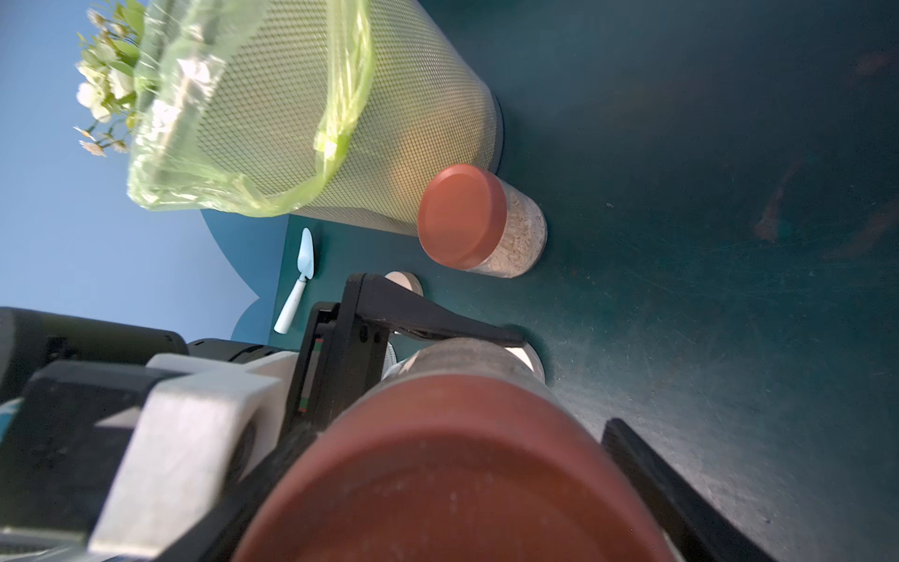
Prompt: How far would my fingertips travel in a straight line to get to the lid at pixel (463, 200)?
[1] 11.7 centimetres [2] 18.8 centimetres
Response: 2

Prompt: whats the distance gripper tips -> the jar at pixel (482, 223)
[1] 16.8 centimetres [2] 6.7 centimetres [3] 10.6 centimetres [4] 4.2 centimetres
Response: 1

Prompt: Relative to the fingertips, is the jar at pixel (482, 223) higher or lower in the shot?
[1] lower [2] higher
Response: 2

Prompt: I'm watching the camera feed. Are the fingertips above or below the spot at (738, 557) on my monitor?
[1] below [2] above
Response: 2

